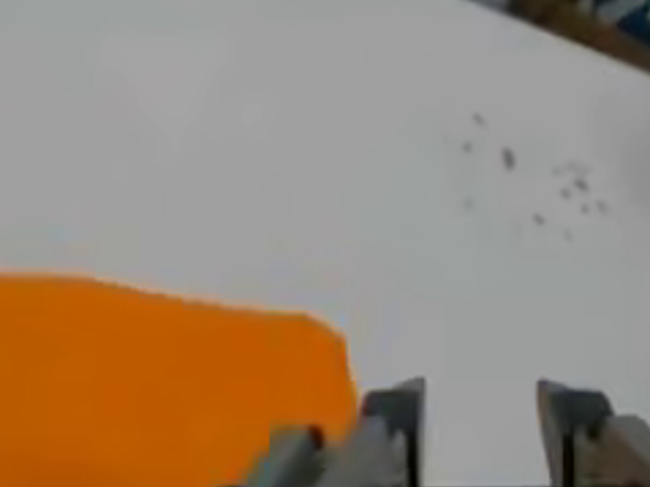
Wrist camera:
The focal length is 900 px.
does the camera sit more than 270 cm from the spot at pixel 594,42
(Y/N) N
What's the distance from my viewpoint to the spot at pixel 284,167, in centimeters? 42.4 cm
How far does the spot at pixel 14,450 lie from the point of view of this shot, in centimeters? 29.0 cm
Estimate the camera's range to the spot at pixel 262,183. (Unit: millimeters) 413 mm
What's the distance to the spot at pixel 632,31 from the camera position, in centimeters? 194.9 cm
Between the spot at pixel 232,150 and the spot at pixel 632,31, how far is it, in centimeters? 175.8 cm
